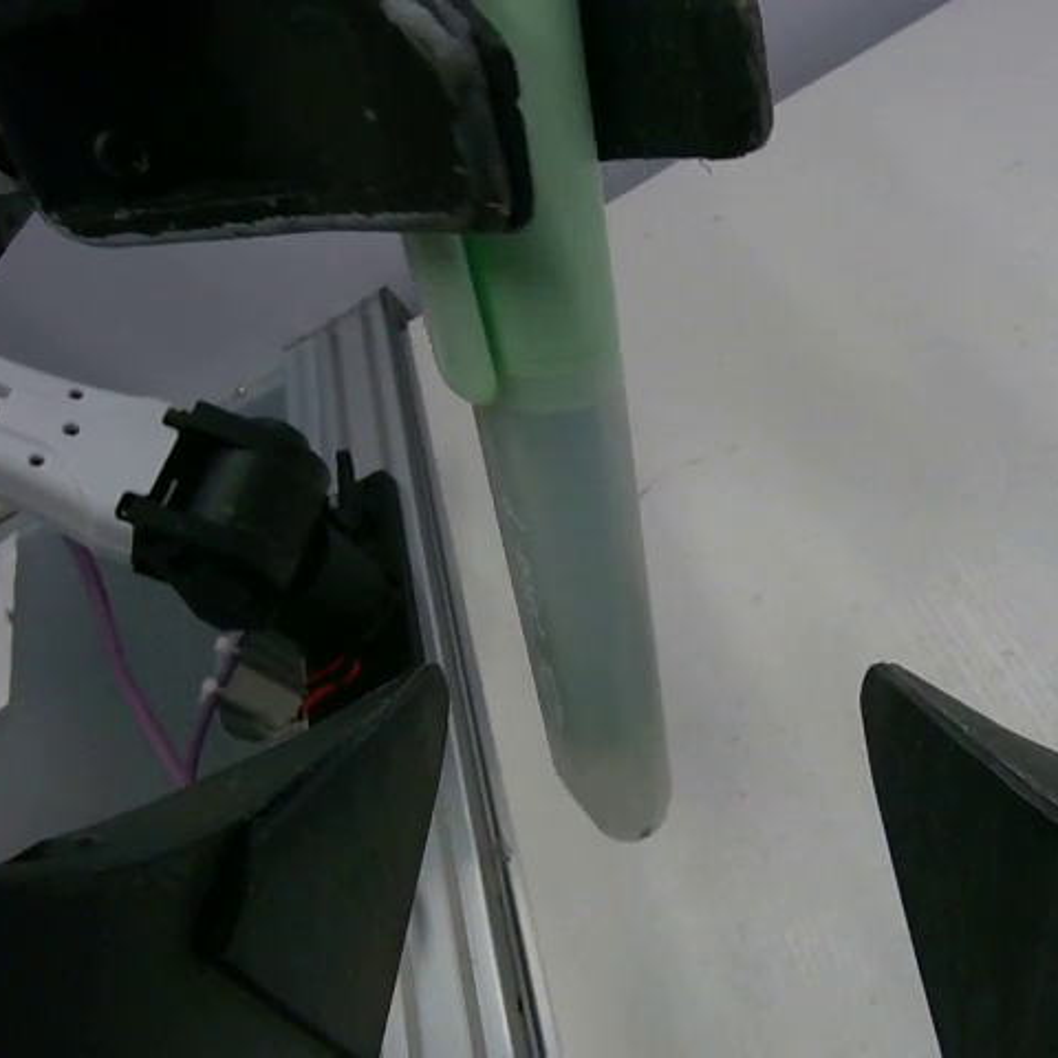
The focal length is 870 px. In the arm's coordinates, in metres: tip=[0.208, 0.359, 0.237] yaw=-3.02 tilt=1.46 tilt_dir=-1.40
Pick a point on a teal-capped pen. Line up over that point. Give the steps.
Teal-capped pen: at (519, 307)
Spot straight below the gripper: (653, 647)
Offset right in the picture ≈ 0.018 m, ignoring height (the point only appears left of the landing spot because of the viewpoint)
Offset up in the picture ≈ -0.001 m
Picture right, in the arm's axes = (cos(yaw), sin(yaw)) = (cos(-3.02), sin(-3.02)) = (-0.993, -0.121)
Picture up, in the arm's axes = (-sin(yaw), cos(yaw)) = (0.121, -0.993)
Move = offset right * picture right + offset up * picture up = 0.018 * (-0.993, -0.121) + (-0.001) * (0.121, -0.993) = (-0.018, -0.001) m
New position = tip + move = (0.208, 0.359) + (-0.018, -0.001) = (0.190, 0.358) m
Length of the move = sqrt((-0.018)^2 + (-0.001)^2) = 0.018 m
Lined up before moving (within 0.02 m)? 0.018 < 0.02, so yes
